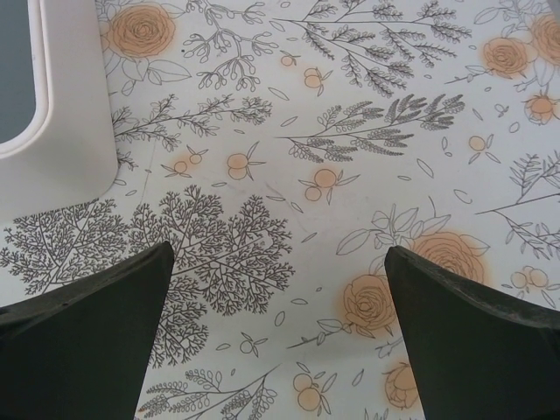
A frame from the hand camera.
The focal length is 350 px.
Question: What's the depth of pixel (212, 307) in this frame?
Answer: It's about 6.4 inches away.

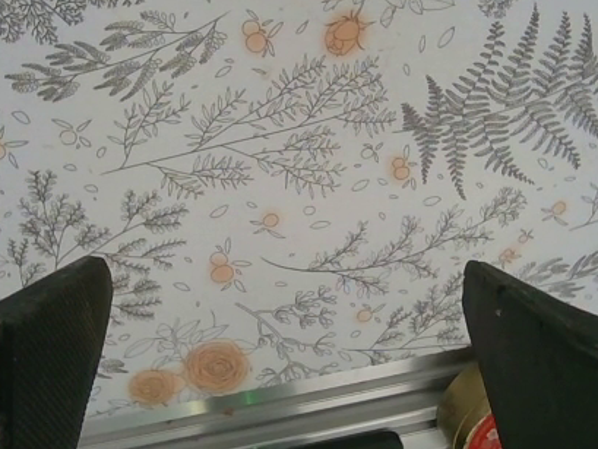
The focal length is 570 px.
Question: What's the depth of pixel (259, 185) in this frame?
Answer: It's about 12.4 inches away.

